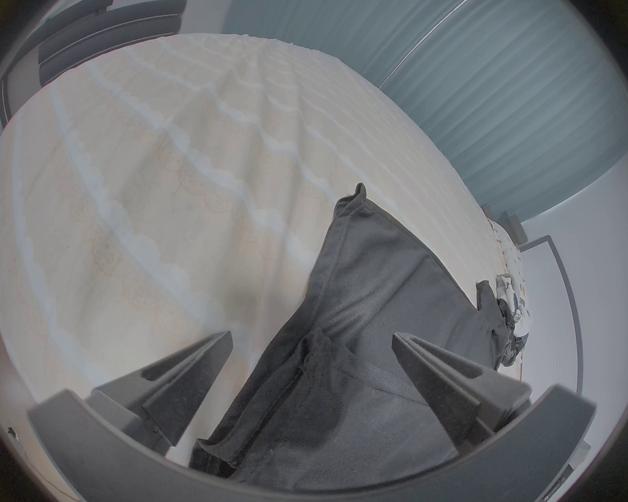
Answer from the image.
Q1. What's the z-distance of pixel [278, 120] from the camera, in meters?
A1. 0.180 meters

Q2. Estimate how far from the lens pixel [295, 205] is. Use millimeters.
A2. 147 millimeters

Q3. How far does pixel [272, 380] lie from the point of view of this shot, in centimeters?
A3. 8.8 centimeters

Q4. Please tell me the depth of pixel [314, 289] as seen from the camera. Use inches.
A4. 5.0 inches

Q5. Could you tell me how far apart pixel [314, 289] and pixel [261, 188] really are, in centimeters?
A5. 9.0 centimeters

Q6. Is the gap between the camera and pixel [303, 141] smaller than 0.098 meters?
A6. No

